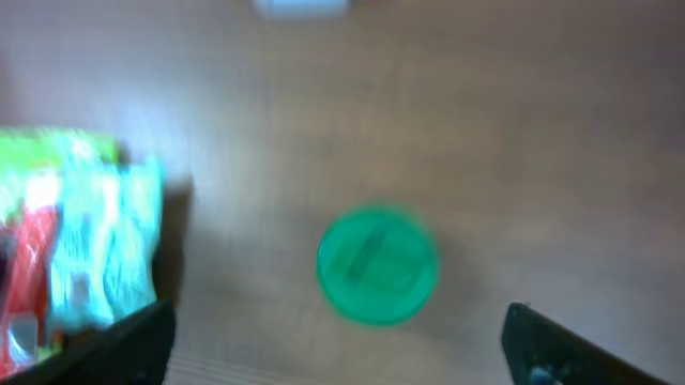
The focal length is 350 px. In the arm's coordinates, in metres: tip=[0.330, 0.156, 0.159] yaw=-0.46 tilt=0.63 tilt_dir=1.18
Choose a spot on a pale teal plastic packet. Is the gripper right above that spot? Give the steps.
Pale teal plastic packet: pixel (101, 266)
Where the gripper would land: (348, 291)
Offset right in the picture ≈ -0.181 m
Offset up in the picture ≈ 0.010 m
Picture right, in the arm's axes = (cos(yaw), sin(yaw)) = (cos(-0.46), sin(-0.46)) = (0.896, -0.444)
Picture up, in the arm's axes = (-sin(yaw), cos(yaw)) = (0.444, 0.896)
Move = offset right × picture right + offset up × picture up = -0.181 × (0.896, -0.444) + 0.010 × (0.444, 0.896) = (-0.158, 0.089) m
Target = tip + move = (0.330, 0.156) + (-0.158, 0.089) = (0.172, 0.245) m
Length of the move = √((-0.158)² + 0.089²) = 0.181 m
Lined up (within 0.02 m)? 0.181 ≥ 0.02, so no
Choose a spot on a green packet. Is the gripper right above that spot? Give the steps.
Green packet: pixel (48, 148)
Where the gripper would land: (348, 291)
Offset right in the picture ≈ -0.251 m
Offset up in the picture ≈ 0.105 m
Picture right, in the arm's axes = (cos(yaw), sin(yaw)) = (cos(-0.46), sin(-0.46)) = (0.896, -0.444)
Picture up, in the arm's axes = (-sin(yaw), cos(yaw)) = (0.444, 0.896)
Move = offset right × picture right + offset up × picture up = -0.251 × (0.896, -0.444) + 0.105 × (0.444, 0.896) = (-0.178, 0.206) m
Target = tip + move = (0.330, 0.156) + (-0.178, 0.206) = (0.152, 0.362) m
Length of the move = √((-0.178)² + 0.206²) = 0.272 m
Lined up (within 0.02 m)? 0.272 ≥ 0.02, so no
